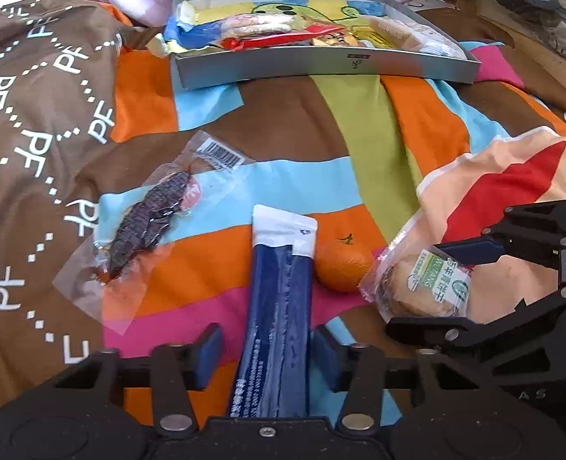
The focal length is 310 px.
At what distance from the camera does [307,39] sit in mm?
242

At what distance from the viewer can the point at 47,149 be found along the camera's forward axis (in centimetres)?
16.7

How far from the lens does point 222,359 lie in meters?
0.15

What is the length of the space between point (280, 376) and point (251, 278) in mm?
59

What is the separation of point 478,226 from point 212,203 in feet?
0.69

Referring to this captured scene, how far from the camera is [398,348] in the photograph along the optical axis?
0.15 m

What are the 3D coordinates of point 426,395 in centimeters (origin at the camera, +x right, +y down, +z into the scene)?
(3.6, 4.0, 6.3)

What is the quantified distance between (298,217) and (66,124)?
0.615 feet

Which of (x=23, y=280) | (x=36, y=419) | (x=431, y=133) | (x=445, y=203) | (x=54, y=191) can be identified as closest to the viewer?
(x=36, y=419)

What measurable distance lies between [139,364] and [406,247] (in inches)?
7.27

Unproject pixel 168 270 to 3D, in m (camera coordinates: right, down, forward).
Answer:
(-0.066, 0.023, 0.170)

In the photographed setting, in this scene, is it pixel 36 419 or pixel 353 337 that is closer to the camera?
pixel 36 419

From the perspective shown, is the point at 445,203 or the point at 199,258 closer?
the point at 199,258

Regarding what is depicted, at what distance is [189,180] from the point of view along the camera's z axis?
0.650ft

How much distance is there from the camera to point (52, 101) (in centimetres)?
17.1

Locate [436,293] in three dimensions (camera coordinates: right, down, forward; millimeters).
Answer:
(87, 34, 156)

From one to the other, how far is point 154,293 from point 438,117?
29.2cm

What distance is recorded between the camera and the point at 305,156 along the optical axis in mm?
230

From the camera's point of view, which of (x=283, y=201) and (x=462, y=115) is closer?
(x=283, y=201)

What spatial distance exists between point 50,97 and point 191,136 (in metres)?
0.12

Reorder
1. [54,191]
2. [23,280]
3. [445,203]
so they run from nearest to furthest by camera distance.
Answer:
1. [23,280]
2. [54,191]
3. [445,203]

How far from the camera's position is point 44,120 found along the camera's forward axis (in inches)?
6.52

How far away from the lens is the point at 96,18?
0.20 metres
